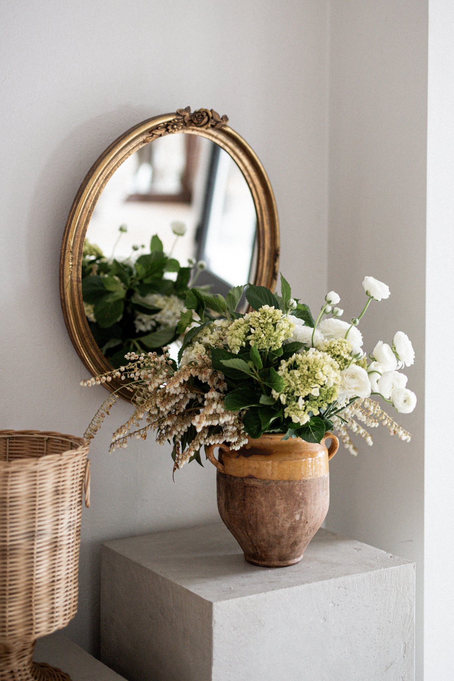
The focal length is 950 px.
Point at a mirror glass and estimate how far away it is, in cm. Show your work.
Pixel: (165, 241)
Edge pixels: (102, 351), (216, 145)
Size in pixels = sqrt((216 - 102)^2 + (351 - 145)^2) = 235 px
Actual size: about 49.8 cm
Distance from the camera = focal length * actual size / size in pixels = 950 * 49.8 / 235 = 201.3 cm
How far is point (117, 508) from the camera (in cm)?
200.2
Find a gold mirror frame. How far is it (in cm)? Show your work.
Pixel: (96, 186)
Edge pixels: (62, 306), (241, 139)
Size in pixels = sqrt((241 - 62)^2 + (306 - 139)^2) = 245 px
Actual size: about 50.3 cm
Distance from the camera = focal length * actual size / size in pixels = 950 * 50.3 / 245 = 195.0 cm
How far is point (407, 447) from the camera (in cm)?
204.1
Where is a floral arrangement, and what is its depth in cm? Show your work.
Pixel: (263, 376)
Edge pixels: (81, 384), (413, 357)
Size in pixels = sqrt((413 - 81)^2 + (384 - 357)^2) = 333 px
Actual size: about 59.5 cm
Distance from the camera = focal length * actual size / size in pixels = 950 * 59.5 / 333 = 169.7 cm
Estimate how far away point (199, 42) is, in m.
2.07
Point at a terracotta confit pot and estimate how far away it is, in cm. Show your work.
Pixel: (274, 495)
Edge pixels: (262, 566), (281, 434)
Size in pixels = sqrt((281 - 262)^2 + (566 - 434)^2) = 133 px
Actual size: about 24.5 cm
Distance from the camera = focal length * actual size / size in pixels = 950 * 24.5 / 133 = 175.0 cm
